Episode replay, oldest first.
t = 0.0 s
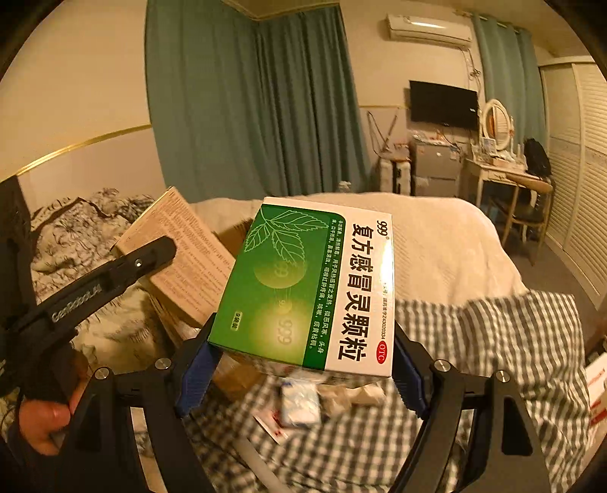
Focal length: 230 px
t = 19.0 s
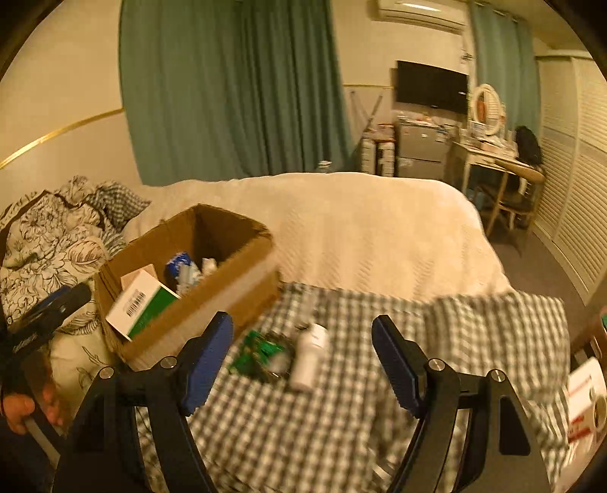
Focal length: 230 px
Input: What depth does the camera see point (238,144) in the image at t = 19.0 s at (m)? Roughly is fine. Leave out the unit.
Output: 1.91
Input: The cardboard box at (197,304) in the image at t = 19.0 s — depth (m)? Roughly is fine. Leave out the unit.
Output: 0.26
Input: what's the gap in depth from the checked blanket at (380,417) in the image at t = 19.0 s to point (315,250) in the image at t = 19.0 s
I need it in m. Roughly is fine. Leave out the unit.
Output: 0.25
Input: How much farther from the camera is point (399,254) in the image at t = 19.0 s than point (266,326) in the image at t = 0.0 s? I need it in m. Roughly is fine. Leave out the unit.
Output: 0.37
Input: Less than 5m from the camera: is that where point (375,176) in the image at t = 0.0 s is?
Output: Yep.
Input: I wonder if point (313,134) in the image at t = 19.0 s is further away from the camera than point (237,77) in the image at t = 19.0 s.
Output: Yep.
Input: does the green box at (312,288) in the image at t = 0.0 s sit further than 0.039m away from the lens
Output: Yep.
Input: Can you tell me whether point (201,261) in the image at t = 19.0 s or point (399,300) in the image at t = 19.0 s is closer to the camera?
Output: point (399,300) in the image at t = 19.0 s
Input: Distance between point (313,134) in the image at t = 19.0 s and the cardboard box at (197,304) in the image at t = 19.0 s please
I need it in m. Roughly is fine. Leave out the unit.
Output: 2.32
